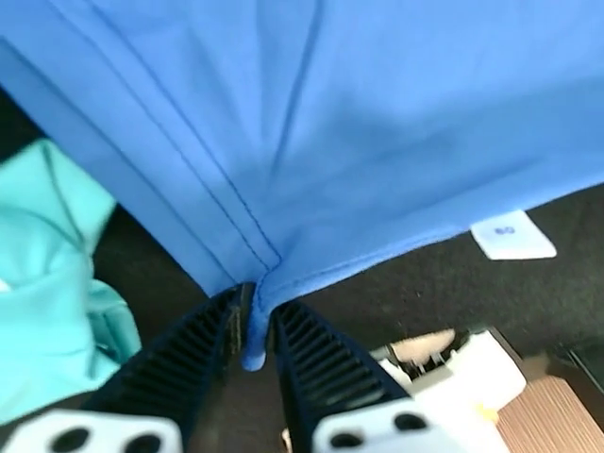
In this photo, does the blue shirt at pixel (377, 124) lie less than 6 cm from the point the shot was taken from?
=> no
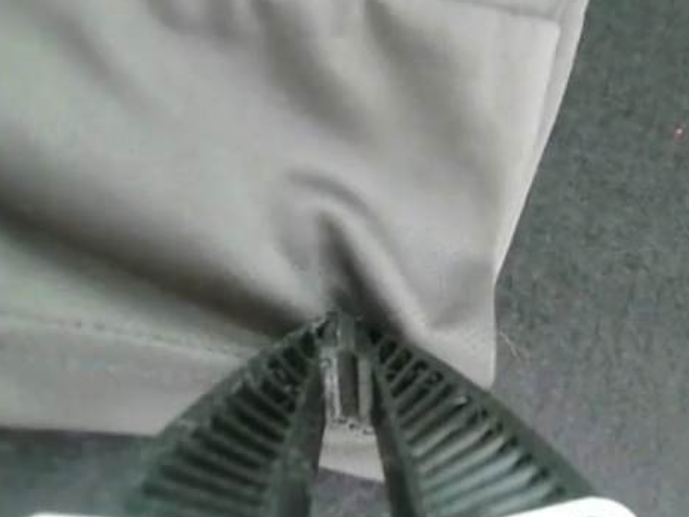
In this photo, does the shirt at pixel (255, 94) lie less than 20 cm from the point the shot was taken from?
=> yes
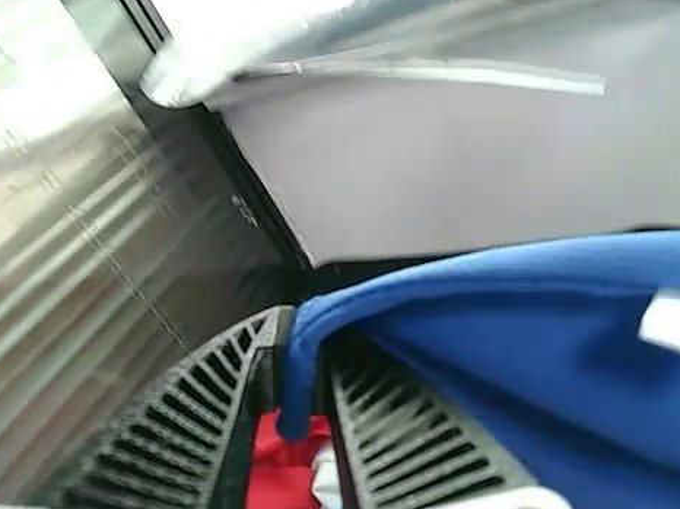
In this photo, does the point at (393, 480) lie less than 5 cm from the point the shot was taken from?
=> no
